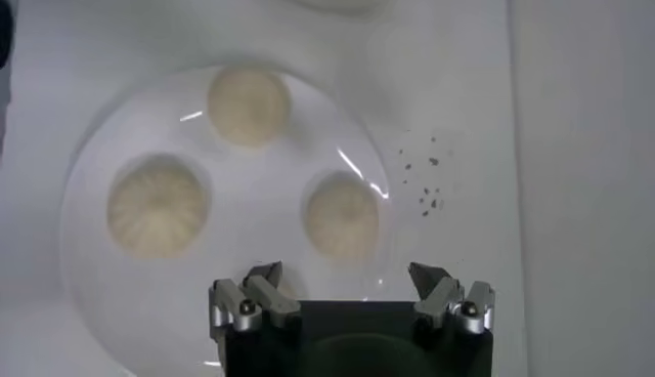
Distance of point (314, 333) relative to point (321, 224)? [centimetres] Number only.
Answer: 21.6
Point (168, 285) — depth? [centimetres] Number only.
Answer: 30.9
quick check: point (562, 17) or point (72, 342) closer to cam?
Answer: point (72, 342)
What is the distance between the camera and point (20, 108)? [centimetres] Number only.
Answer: 28.4
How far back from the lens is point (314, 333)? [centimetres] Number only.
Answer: 14.1
